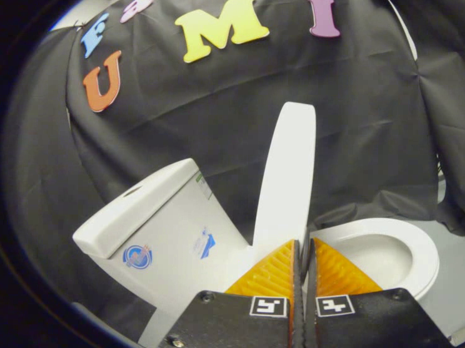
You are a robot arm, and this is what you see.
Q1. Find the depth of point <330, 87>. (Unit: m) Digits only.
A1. 0.741

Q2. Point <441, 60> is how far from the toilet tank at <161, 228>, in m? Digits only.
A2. 1.042

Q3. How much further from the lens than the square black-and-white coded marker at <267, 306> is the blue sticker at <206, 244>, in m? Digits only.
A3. 0.350

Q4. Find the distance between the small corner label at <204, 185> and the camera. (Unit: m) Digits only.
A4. 0.524

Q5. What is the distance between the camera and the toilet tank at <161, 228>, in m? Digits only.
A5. 0.319

